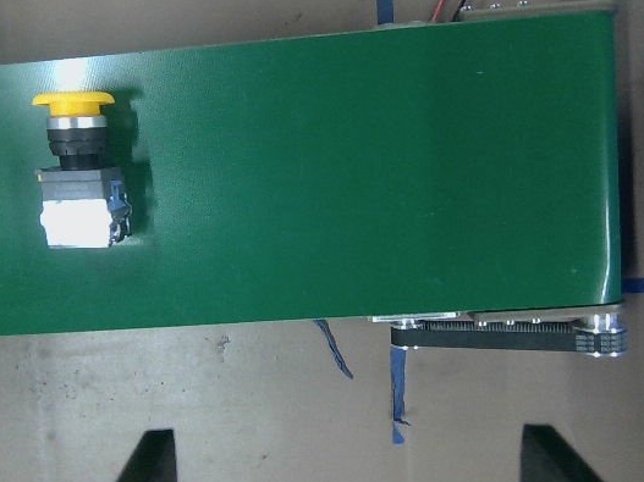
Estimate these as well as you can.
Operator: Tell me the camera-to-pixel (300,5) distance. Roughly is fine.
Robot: 36 cm
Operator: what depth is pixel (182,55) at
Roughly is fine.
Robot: 30 cm
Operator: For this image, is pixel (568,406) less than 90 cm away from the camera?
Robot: yes
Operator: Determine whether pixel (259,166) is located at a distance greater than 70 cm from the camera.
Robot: no
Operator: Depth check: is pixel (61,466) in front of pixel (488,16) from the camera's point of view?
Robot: no
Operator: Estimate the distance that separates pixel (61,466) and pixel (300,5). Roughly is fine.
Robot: 36 cm
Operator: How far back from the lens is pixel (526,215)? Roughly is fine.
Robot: 30 cm
